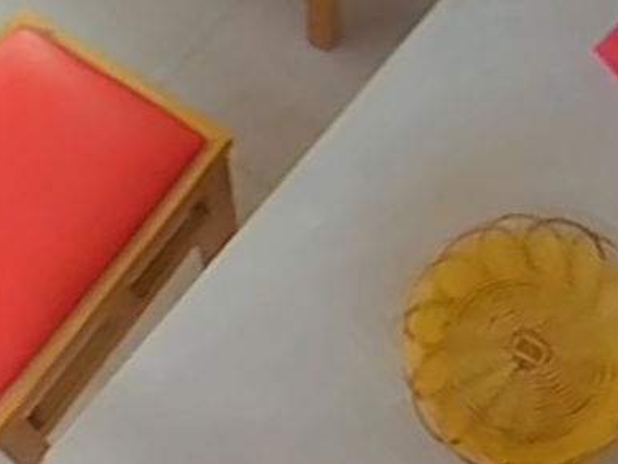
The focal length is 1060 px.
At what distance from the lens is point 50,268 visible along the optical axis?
1175mm

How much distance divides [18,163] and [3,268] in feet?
0.38

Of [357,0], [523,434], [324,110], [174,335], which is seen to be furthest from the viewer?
[324,110]

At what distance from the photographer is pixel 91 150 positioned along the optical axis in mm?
1192

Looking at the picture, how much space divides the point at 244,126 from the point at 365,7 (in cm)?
35.0

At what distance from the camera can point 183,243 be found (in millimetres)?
1224

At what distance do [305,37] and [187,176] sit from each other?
65.0 cm

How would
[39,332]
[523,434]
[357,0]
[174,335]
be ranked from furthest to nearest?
[357,0]
[39,332]
[174,335]
[523,434]

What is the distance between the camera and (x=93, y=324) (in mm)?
1167

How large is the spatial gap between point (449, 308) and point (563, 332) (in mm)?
82

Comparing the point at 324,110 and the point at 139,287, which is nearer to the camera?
the point at 139,287

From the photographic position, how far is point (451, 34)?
858 millimetres

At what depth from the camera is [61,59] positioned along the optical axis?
46.37 inches

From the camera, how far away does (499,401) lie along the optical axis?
2.275ft

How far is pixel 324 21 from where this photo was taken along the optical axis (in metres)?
1.67

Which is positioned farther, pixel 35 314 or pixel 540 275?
pixel 35 314

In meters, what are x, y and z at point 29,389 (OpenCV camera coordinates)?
(-0.294, 0.166, 1.132)

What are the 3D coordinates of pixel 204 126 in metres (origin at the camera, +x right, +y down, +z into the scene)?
(-0.110, -0.111, 1.115)

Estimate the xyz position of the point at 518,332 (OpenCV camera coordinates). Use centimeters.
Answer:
(13.9, 6.7, 70.3)

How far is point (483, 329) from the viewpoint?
28.39 inches

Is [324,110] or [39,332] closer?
[39,332]

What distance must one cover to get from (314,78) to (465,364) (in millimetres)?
1123

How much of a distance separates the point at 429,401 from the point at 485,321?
75 mm
